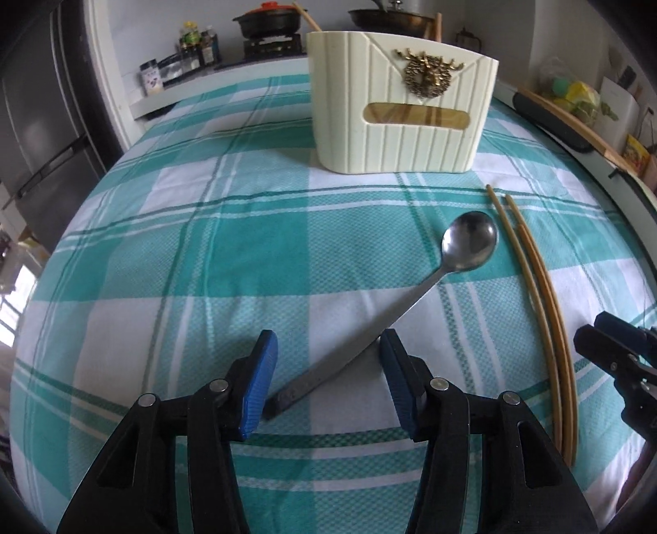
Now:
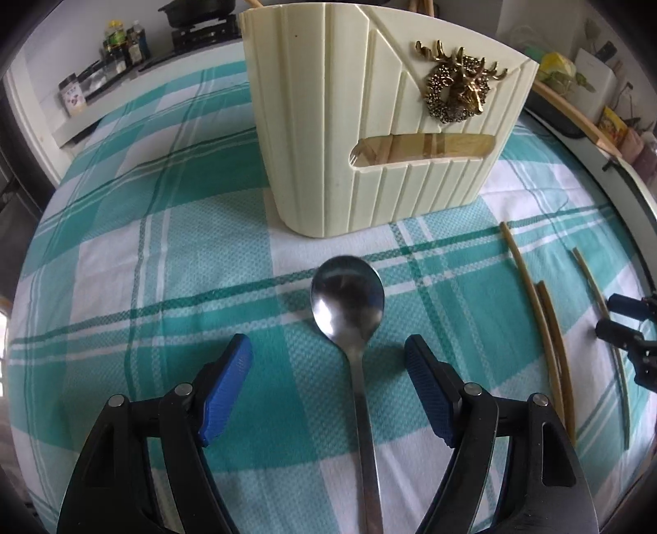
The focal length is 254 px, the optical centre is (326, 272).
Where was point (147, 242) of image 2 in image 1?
[221, 169]
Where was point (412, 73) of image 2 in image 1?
[396, 67]
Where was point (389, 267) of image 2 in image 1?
[388, 191]
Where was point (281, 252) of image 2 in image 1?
[316, 177]
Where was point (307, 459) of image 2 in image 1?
[301, 290]
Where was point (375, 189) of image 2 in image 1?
[380, 139]
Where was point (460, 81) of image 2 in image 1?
[427, 71]
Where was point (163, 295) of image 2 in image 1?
[227, 194]
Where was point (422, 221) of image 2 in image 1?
[420, 175]
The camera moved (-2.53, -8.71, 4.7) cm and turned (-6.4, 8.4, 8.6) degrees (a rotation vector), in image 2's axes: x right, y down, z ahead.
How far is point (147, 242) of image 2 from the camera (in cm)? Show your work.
In image 1: (221, 169)
Lens distortion: too large to triangulate
Depth by eye ≈ 15.0 cm
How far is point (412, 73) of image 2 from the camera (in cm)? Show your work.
In image 1: (396, 67)
Lens distortion: too large to triangulate
Depth by eye ≈ 7.0 cm
